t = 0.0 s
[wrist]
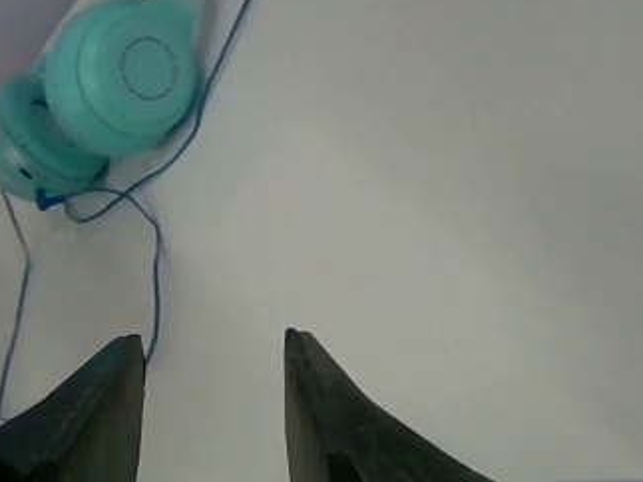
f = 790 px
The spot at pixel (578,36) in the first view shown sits 28.0 centimetres from the camera.
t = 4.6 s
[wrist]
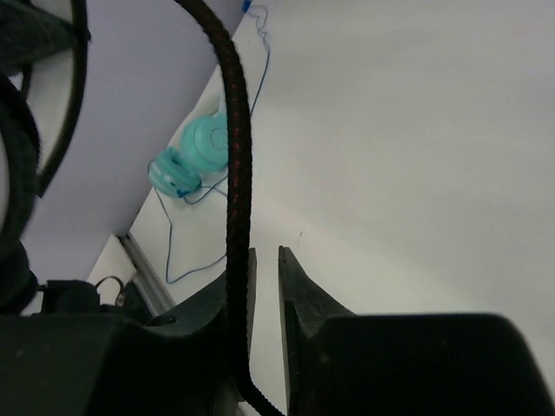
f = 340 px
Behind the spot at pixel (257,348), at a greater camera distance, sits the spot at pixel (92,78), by 26.6 centimetres.
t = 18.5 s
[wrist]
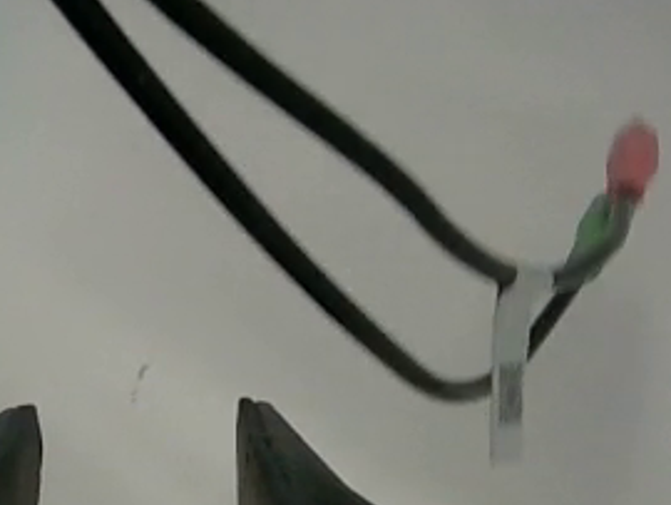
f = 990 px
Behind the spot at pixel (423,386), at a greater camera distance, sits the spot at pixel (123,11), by 11.7 centimetres.
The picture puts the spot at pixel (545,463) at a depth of 25.9 centimetres.
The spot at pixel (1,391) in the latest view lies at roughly 35.4 centimetres from the camera.
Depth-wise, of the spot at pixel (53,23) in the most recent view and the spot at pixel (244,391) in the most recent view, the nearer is the spot at pixel (244,391) in the most recent view.
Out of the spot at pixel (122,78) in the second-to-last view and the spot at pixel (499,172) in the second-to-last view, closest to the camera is the spot at pixel (499,172) in the second-to-last view.
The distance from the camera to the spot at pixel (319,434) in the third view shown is 29.0 centimetres.
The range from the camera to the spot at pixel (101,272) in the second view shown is 73.0 centimetres.
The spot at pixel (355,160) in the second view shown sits 36.9 centimetres from the camera.
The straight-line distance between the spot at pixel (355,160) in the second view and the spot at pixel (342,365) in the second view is 35.3 centimetres.
